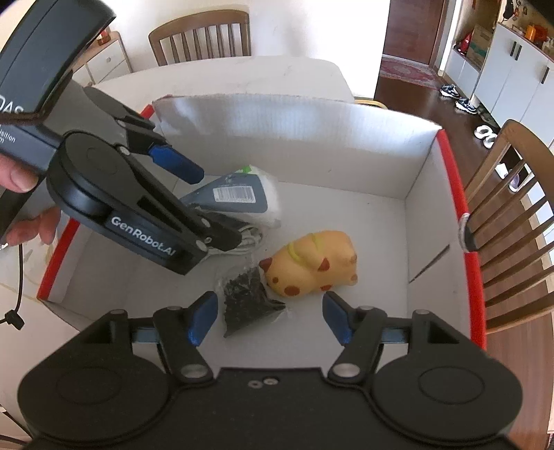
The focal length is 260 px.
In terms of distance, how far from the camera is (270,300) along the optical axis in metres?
0.203

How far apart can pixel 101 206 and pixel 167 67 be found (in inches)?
23.48

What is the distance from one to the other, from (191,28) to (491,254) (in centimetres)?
137.5

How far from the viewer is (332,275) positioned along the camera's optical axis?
184mm

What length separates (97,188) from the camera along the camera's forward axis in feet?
0.257

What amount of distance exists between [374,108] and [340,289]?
158 millimetres

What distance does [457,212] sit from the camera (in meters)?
0.140

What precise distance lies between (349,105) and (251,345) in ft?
0.695

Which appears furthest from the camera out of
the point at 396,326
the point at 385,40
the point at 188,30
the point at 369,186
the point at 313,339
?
the point at 385,40

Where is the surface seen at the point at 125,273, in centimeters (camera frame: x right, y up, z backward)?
(-13.9, -3.5, -21.6)

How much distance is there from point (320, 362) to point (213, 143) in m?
0.228

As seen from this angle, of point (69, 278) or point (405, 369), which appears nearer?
point (405, 369)

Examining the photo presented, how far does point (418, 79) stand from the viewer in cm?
182.1

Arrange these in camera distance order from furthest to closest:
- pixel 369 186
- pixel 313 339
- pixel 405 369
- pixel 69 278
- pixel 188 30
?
pixel 188 30 → pixel 369 186 → pixel 313 339 → pixel 69 278 → pixel 405 369

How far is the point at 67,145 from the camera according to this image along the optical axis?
0.072 m

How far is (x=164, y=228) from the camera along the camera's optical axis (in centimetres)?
10.3

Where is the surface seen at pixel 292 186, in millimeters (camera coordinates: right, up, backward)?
(23, 54, -275)

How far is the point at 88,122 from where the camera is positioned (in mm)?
94

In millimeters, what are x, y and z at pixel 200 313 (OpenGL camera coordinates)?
(-29, -32, -101)

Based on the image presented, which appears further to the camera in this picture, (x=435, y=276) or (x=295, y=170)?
(x=295, y=170)

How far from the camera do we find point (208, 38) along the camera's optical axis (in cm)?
88.5

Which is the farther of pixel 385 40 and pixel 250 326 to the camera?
pixel 385 40

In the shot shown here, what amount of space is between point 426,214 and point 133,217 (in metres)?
0.216
